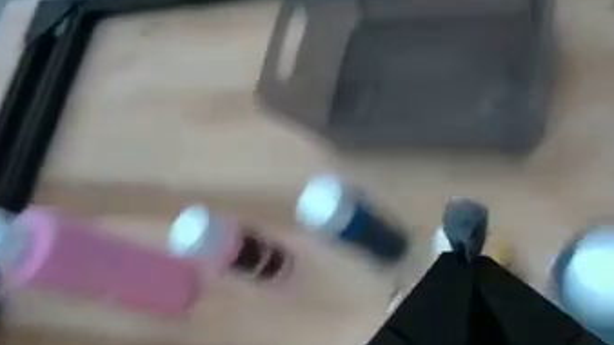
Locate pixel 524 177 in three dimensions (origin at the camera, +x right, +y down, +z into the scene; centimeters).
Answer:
(14.9, 0.3, 39.0)

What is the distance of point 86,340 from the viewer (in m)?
0.538

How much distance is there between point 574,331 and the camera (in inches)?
2.72

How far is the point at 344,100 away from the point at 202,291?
19.1cm

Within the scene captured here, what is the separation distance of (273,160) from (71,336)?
0.231 metres

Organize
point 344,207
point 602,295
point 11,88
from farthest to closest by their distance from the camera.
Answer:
1. point 11,88
2. point 344,207
3. point 602,295

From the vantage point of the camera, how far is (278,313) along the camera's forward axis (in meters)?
0.452

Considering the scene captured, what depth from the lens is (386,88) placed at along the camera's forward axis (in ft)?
1.562

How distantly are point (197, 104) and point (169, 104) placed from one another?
0.110 feet

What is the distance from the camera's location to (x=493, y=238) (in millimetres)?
386

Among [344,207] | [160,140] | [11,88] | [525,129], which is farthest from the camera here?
[11,88]

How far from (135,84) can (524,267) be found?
0.433 meters

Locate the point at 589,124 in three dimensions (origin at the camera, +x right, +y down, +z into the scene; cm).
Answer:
(19.3, -3.3, 37.9)

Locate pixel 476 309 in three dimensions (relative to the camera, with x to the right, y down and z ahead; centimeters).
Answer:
(2.5, 2.0, 8.3)

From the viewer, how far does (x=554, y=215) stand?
369 millimetres

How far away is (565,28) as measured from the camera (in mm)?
415

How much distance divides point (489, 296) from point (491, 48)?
0.393 m

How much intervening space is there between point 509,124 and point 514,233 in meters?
0.079

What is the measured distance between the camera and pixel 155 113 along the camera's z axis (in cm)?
60.2

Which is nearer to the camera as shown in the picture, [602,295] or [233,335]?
[602,295]

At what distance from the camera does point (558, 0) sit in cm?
42.6

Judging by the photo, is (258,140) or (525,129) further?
(258,140)

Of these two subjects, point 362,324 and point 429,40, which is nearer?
point 362,324
